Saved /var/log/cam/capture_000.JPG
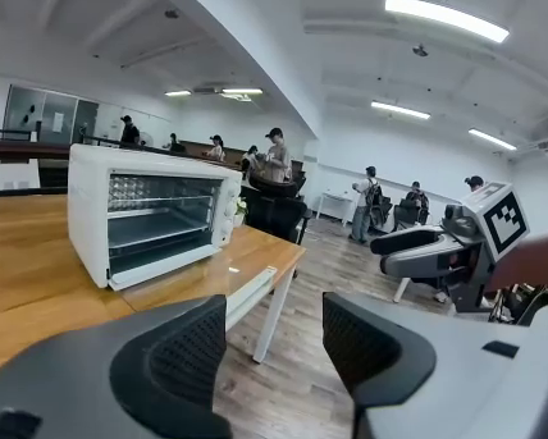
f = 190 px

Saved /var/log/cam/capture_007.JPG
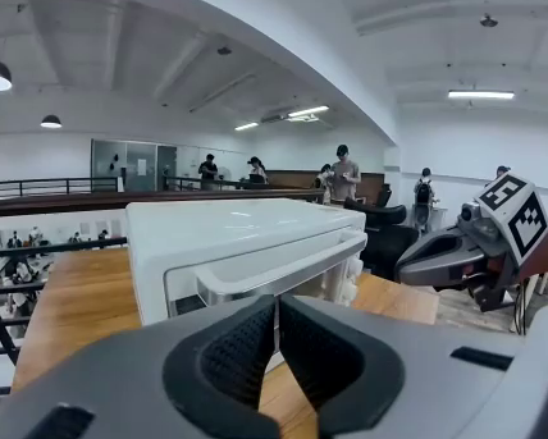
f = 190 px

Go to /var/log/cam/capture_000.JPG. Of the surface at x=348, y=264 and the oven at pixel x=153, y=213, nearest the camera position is the oven at pixel x=153, y=213.
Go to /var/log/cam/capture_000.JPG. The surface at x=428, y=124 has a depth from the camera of 13 ft.
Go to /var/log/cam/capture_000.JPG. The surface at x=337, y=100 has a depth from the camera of 15 ft.
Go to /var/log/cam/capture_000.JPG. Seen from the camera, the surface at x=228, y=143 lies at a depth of 18 ft.
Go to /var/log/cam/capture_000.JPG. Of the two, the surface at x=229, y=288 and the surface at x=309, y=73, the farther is the surface at x=309, y=73.
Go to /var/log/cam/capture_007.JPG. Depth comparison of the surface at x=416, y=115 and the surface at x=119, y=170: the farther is the surface at x=119, y=170.
